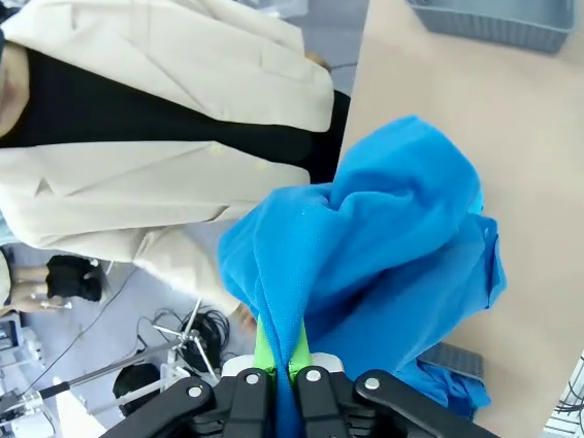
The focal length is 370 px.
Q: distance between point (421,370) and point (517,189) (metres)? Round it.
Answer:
0.37 metres
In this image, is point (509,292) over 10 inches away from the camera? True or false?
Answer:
True
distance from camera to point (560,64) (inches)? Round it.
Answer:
Somewhere near 21 inches.
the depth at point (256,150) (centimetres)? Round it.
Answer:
Roughly 70 centimetres from the viewpoint.
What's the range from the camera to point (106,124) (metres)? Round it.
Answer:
0.48 metres.
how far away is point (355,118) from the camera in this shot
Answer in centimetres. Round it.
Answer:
Roughly 74 centimetres from the viewpoint.
